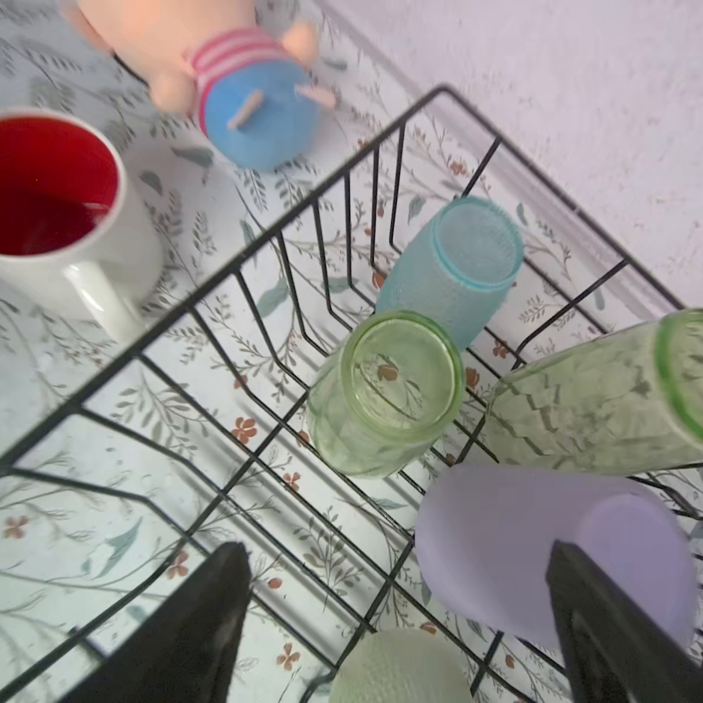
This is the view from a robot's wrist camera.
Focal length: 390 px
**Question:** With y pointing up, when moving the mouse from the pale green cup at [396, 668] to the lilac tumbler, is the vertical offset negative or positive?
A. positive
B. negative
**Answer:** A.

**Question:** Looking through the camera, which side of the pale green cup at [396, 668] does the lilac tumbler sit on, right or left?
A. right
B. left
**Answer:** A.

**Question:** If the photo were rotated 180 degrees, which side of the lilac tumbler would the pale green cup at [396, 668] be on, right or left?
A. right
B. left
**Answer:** A.

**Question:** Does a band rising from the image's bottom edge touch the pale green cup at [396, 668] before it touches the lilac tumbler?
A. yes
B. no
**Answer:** A.

